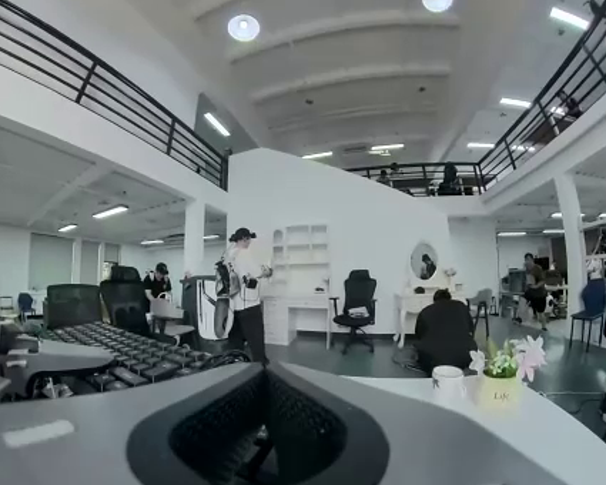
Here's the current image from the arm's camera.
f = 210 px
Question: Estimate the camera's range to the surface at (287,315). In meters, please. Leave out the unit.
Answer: 3.03

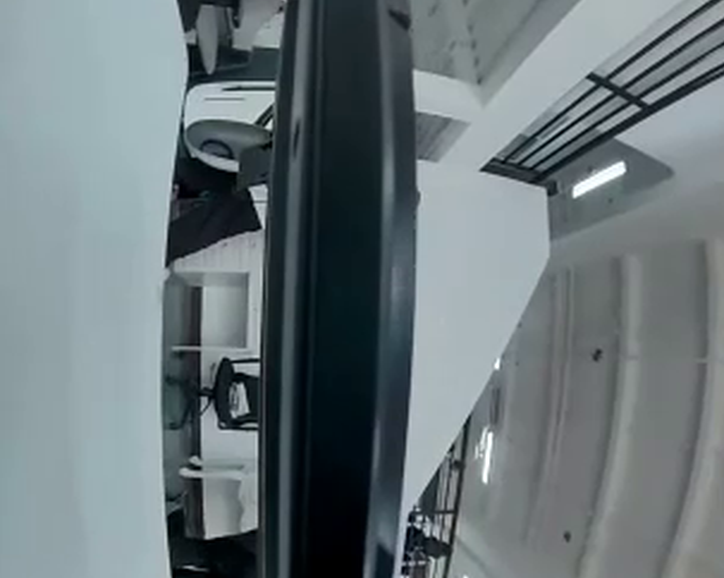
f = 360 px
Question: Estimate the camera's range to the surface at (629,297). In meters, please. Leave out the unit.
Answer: 5.13

